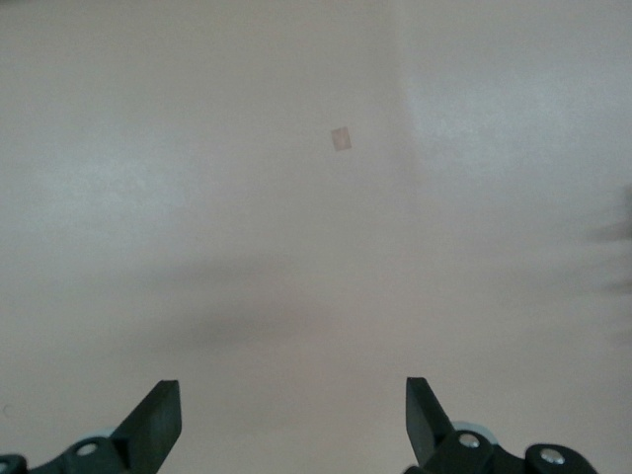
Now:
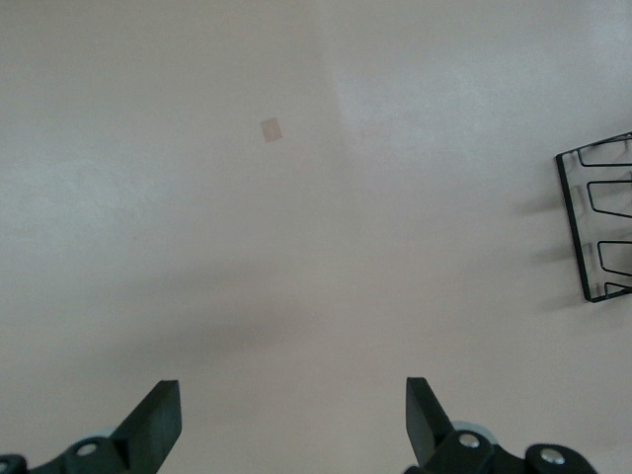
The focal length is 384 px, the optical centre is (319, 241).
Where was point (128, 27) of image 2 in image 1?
[208, 30]
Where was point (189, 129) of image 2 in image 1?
[259, 134]
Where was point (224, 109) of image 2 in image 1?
[296, 115]
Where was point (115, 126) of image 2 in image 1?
[187, 127]
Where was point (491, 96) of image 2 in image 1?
[573, 116]
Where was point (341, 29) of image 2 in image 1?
[420, 41]
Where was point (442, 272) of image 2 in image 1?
[506, 295]
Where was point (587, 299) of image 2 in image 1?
out of view
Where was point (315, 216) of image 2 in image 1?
[379, 229]
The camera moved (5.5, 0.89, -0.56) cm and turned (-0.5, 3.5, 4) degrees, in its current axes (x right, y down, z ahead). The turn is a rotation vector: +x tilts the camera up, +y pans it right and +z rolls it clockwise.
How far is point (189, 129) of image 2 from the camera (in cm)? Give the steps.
In image 1: (259, 134)
Lens distortion: small
With the camera's turn undone = (259, 134) rotated by (0.5, -3.5, -4) degrees = (227, 134)
Parallax in x = 227 - 189 = 38 px
Pixels from centre = 227 - 319 = -92 px
Depth = (focal length * move right - pixels from centre * move ahead) / parallax = (384 * 5.5 - (-92) * (-0.56)) / 38 = (2112 - 51.52) / 38 = 2060.48 / 38 = 54.2 cm
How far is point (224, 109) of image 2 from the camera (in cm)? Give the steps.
In image 1: (296, 115)
Lens distortion: small
With the camera's turn undone = (296, 115) rotated by (0.5, -3.5, -4) degrees = (263, 113)
Parallax in x = 263 - 224 = 39 px
Pixels from centre = 263 - 319 = -56 px
Depth = (focal length * move right - pixels from centre * move ahead) / parallax = (384 * 5.5 - (-56) * (-0.56)) / 39 = (2112 - 31.36) / 39 = 2080.64 / 39 = 53.3 cm
